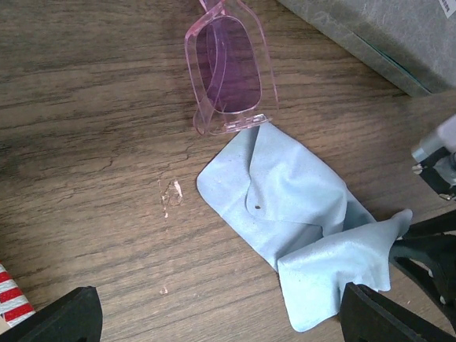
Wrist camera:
**Question:** Before grasping the grey case at pixel column 407, row 39, should you move the gripper right? (yes/no)
**Answer:** yes

**Question:** If the gripper moves 8 centimetres in the direction it points, is it still short of the grey case at pixel column 407, row 39, or not? (yes/no)
**Answer:** yes

**Question:** How much farther forward along the gripper's pointing direction is the light blue cloth at pixel column 280, row 196 than the fingertips? Tell me briefly.
**Answer:** 11.9 centimetres from the fingertips.

**Question:** For the gripper to line up with the grey case at pixel column 407, row 39, what vertical move in the gripper's frame is needed? Tell me briefly.
**Answer:** You need 7.8 centimetres up.

**Question:** Lateral shift needed to align the end effector with the light blue cloth at pixel column 280, row 196? Tell me briefly.
**Answer:** It comes to 4.1 centimetres right.

